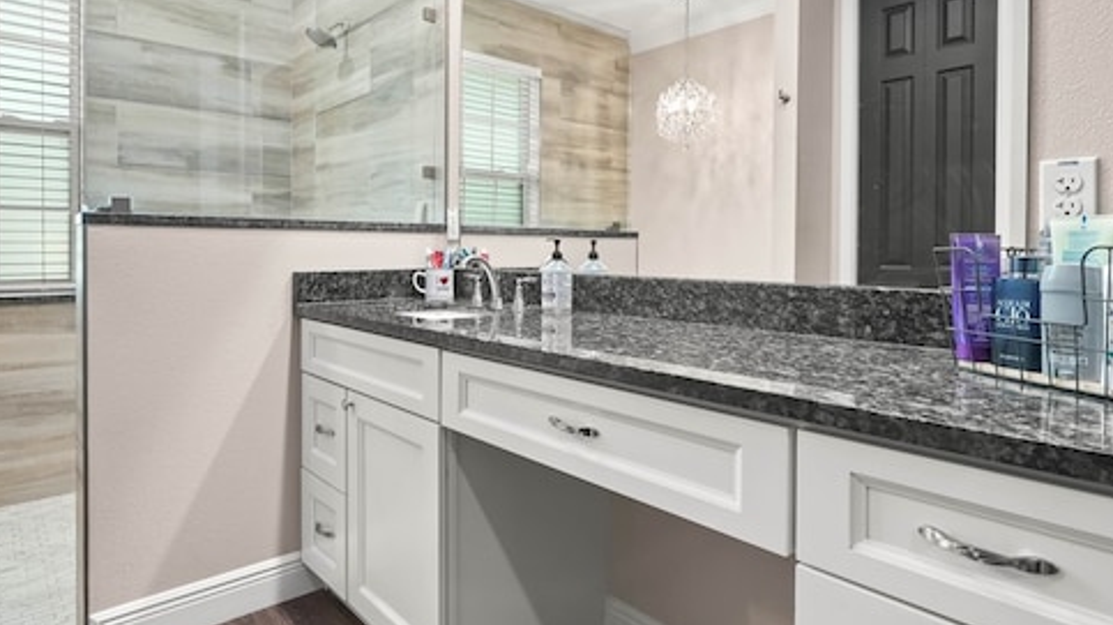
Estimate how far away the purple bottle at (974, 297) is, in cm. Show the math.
Endpoints: (974, 232), (974, 362)
Real span ≈ 18.1 cm
Span in pixels = 362 − 232 = 130 px
Focal length ≈ 690 px
Depth = focal length × real span / span in pixels = 690 × 18.1 / 130 = 96.1 cm
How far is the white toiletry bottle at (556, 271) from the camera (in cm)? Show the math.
Endpoints: (557, 238), (557, 314)
Real span ≈ 20.6 cm
Span in pixels = 314 − 238 = 76 px
Depth = focal length × real span / span in pixels = 690 × 20.6 / 76 = 187.0 cm
